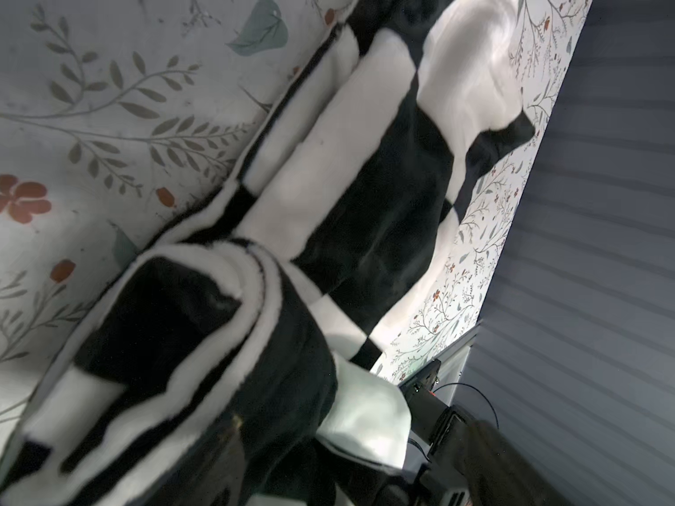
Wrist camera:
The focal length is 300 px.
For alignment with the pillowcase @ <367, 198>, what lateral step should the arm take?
Right 12 mm.
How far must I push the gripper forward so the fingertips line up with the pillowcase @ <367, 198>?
Roughly 127 mm.
